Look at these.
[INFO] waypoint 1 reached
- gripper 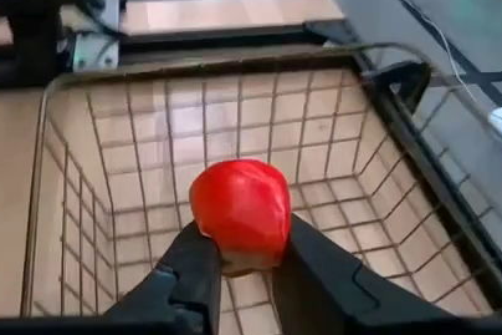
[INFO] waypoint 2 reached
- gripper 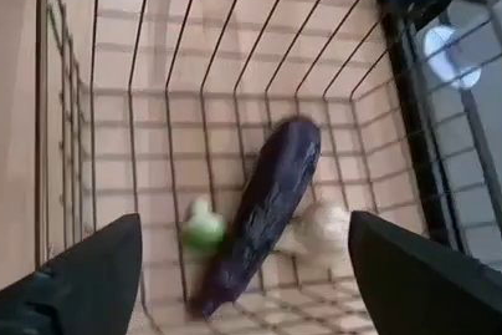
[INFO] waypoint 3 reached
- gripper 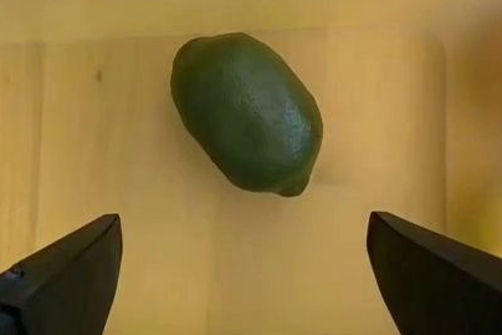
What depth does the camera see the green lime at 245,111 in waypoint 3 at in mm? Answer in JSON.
{"value_mm": 155}
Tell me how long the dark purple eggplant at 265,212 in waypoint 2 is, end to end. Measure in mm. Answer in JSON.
{"value_mm": 146}
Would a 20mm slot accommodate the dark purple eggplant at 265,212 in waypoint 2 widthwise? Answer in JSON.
{"value": false}
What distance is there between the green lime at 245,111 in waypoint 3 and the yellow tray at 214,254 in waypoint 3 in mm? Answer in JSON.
{"value_mm": 84}
